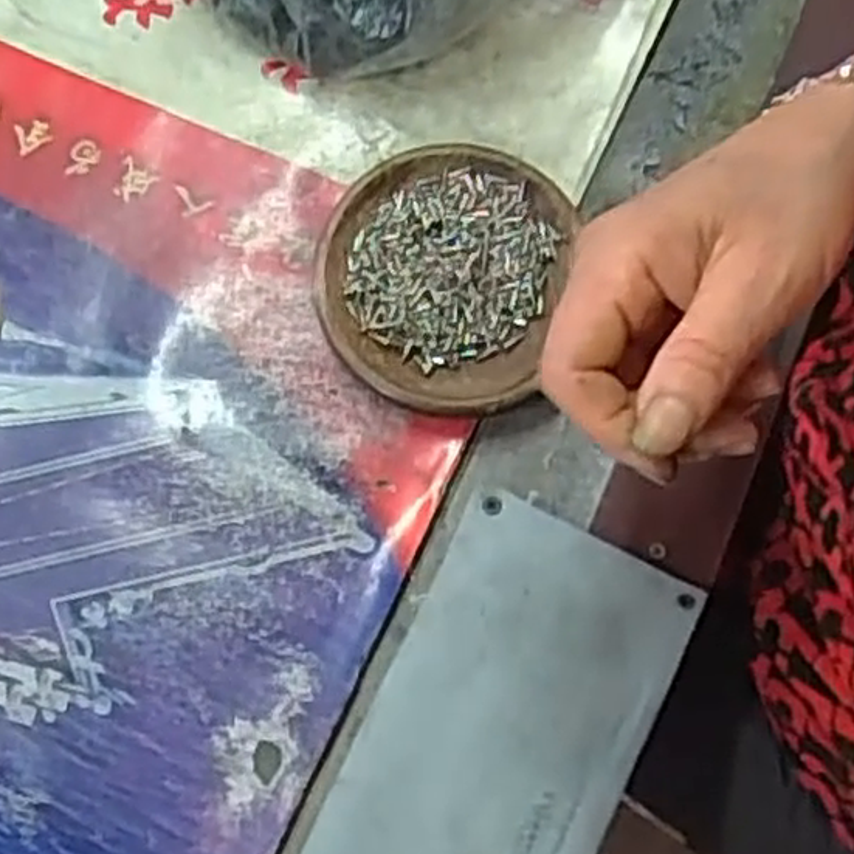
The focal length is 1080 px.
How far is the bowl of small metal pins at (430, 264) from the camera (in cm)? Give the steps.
Endpoints: (447, 144), (445, 417)
Actual span ≈ 11.6 cm
Span in the image = √((447 - 445)² + (417 - 144)²) = 273 px
Distance = focal length × actual span / span in the image = 1080 × 11.6 / 273 = 45.9 cm
